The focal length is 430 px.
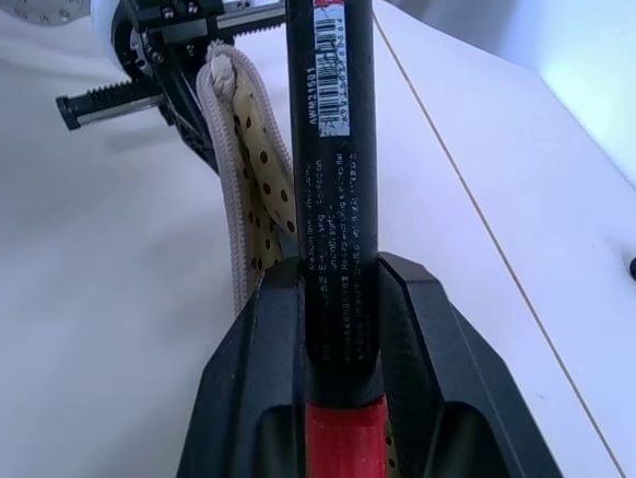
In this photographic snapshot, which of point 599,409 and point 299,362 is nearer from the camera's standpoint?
point 299,362

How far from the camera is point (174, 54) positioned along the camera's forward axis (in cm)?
17.5

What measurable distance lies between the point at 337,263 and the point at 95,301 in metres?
0.152

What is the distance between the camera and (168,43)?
17.3cm

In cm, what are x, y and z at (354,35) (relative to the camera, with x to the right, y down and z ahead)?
(0.7, -4.0, 8.5)

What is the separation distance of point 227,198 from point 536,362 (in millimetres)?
250

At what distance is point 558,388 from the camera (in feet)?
0.893

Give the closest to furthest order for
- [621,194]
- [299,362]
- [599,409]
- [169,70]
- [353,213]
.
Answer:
[299,362] < [353,213] < [169,70] < [599,409] < [621,194]

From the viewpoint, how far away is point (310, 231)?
9.1 centimetres

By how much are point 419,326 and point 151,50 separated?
160 mm

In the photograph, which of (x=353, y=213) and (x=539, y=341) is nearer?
(x=353, y=213)

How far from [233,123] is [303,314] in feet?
0.215

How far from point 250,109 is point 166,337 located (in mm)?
126

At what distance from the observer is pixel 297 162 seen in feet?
0.298

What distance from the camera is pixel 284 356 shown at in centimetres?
6.4

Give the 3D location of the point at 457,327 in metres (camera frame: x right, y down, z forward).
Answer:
(0.022, 0.014, 0.069)

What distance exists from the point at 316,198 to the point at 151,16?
0.130m

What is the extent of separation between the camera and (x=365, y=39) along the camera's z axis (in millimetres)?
86

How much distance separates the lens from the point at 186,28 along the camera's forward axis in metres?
0.175

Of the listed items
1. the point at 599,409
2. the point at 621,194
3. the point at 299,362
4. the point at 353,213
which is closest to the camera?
the point at 299,362

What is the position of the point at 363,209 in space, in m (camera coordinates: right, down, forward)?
(0.009, -0.006, 0.090)

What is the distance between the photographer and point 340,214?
0.089 m

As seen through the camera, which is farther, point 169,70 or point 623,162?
point 623,162
